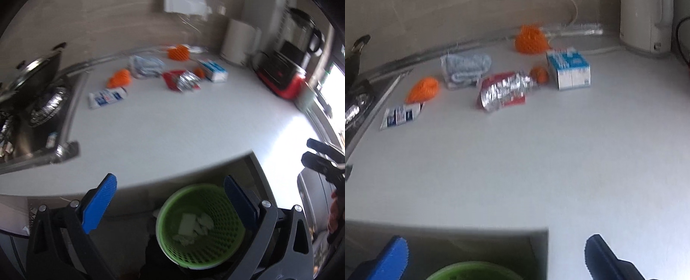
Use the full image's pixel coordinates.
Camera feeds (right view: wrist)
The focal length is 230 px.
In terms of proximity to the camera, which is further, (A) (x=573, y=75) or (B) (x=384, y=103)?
(B) (x=384, y=103)

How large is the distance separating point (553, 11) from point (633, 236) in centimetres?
61.9

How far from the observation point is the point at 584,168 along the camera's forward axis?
0.291 m

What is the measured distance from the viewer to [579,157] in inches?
12.00

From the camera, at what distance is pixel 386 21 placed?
2.001ft

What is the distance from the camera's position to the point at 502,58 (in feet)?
1.918

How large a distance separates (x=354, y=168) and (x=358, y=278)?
0.413 m

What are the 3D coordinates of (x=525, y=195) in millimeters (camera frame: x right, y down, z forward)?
(10, 67, 277)

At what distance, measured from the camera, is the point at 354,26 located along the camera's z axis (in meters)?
0.600

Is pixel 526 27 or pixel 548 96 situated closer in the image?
pixel 548 96

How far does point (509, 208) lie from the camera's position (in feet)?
0.877

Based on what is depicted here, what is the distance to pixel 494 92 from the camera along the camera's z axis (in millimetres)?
420

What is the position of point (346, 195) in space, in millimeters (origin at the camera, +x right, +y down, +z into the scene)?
(-311, 91, 332)

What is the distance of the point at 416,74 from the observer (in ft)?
2.107

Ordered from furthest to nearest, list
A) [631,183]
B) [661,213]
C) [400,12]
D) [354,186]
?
1. [400,12]
2. [354,186]
3. [631,183]
4. [661,213]

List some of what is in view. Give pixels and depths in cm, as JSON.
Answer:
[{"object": "red foil wrapper", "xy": [504, 92], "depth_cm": 42.8}, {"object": "blue-white box", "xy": [569, 69], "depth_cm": 40.1}, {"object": "white-blue wrapper", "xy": [402, 115], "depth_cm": 46.4}, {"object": "white kettle", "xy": [644, 5], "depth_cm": 41.5}, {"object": "pale bag", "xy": [465, 65], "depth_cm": 50.8}]

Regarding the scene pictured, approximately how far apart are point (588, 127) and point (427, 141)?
0.268m

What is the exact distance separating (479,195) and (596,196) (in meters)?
0.146
